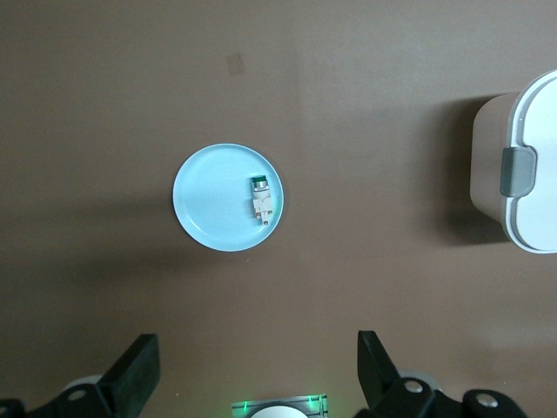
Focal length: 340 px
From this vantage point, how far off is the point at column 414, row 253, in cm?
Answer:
About 61.4 cm.
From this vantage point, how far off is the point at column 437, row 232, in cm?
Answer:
About 60.5 cm.
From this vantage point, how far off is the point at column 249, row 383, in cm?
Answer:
About 67.5 cm.
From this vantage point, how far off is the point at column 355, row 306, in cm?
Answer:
About 63.8 cm.
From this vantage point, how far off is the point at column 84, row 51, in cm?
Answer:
About 51.8 cm.
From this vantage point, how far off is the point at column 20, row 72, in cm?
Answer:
About 52.3 cm.
